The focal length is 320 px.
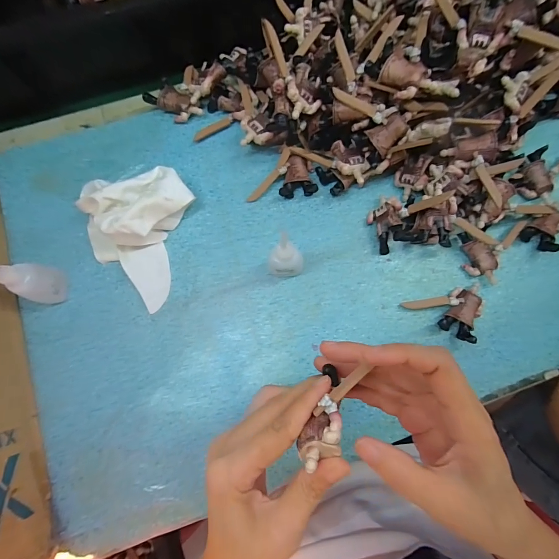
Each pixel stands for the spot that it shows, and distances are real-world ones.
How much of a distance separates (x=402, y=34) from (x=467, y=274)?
25.6cm

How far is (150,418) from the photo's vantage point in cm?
30.2

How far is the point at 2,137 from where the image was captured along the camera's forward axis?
38.0 cm

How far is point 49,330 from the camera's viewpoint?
12.99 inches

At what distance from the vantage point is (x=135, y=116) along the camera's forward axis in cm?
36.6

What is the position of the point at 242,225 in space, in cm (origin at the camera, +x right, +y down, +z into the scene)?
(-3.7, -5.7, 33.9)

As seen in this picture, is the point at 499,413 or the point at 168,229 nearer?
the point at 168,229

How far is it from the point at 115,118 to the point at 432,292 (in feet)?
1.289

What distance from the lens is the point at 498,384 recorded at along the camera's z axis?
0.296 m

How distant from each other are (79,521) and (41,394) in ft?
0.392

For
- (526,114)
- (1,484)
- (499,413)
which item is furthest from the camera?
(499,413)

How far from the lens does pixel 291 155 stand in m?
0.332

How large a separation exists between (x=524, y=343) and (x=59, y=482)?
1.514 feet

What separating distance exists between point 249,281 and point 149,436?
0.171 meters

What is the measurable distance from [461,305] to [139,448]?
0.331 meters

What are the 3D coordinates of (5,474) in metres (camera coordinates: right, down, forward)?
(-0.212, 0.153, 0.259)

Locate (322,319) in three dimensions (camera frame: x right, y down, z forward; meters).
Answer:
(0.045, 0.040, 0.317)

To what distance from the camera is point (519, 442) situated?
48.2 cm

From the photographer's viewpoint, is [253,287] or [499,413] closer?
[253,287]

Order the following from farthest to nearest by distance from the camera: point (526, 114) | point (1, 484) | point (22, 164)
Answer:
point (22, 164)
point (526, 114)
point (1, 484)

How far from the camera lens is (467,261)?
0.320m

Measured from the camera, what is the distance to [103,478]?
11.60 inches

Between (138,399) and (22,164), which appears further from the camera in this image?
(22,164)
